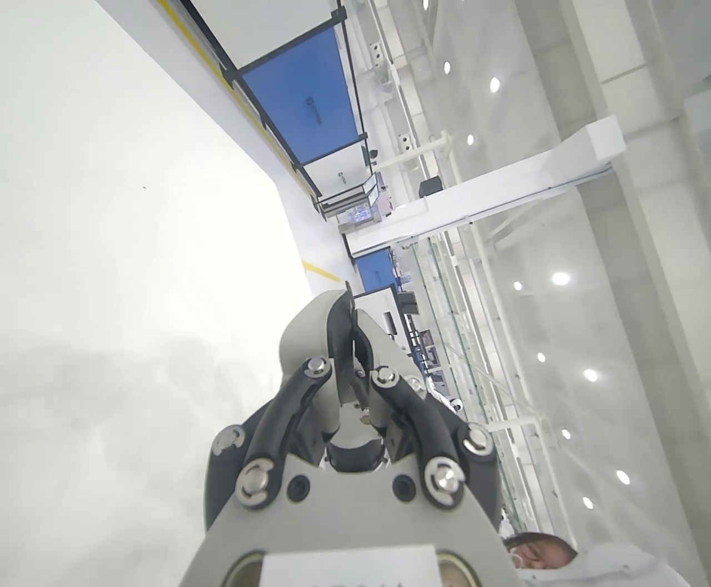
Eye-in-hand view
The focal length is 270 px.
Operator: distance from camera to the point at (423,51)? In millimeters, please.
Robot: Roughly 4374 mm
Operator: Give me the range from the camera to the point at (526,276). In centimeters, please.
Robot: Roughly 391.0 cm
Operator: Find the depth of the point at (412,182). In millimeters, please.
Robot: Roughly 4673 mm
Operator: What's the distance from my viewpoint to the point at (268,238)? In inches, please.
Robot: Roughly 20.9 in
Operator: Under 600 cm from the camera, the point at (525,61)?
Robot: Yes
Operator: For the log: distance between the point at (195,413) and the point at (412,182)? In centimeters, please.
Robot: Roughly 525.1 cm
